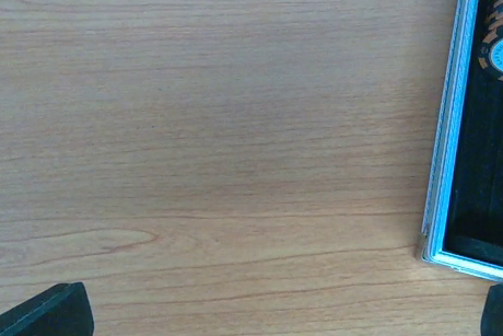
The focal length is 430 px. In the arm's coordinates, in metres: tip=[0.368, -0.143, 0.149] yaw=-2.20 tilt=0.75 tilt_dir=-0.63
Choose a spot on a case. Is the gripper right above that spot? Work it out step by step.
Case: at (443, 166)
Going straight down, the gripper lands at: (288, 303)
Gap right in the picture ≈ 0.078 m
Gap up in the picture ≈ 0.066 m
Picture right, in the arm's axes = (cos(yaw), sin(yaw)) = (cos(-2.20), sin(-2.20)) = (-0.589, -0.808)
Picture up, in the arm's axes = (-sin(yaw), cos(yaw)) = (0.808, -0.589)
Move = gap right × picture right + gap up × picture up = 0.078 × (-0.589, -0.808) + 0.066 × (0.808, -0.589) = (0.007, -0.102) m
New position = tip + move = (0.368, -0.143) + (0.007, -0.102) = (0.375, -0.245) m
Distance to move = √(0.007² + (-0.102)²) = 0.102 m
Lined up (within 0.02 m)? 0.102 ≥ 0.02, so no
